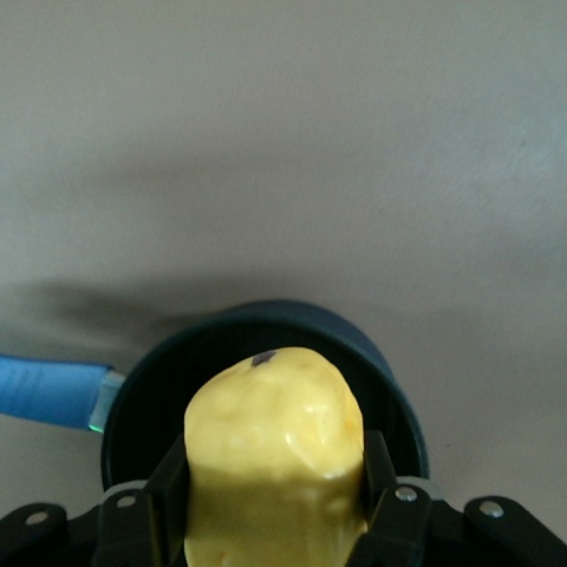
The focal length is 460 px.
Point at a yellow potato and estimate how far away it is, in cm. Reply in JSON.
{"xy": [272, 456], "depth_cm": 12.3}
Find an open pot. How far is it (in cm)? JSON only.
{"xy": [384, 378], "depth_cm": 21.4}
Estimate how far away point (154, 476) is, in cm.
12.7
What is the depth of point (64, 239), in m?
0.31
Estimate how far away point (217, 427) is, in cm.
13.1
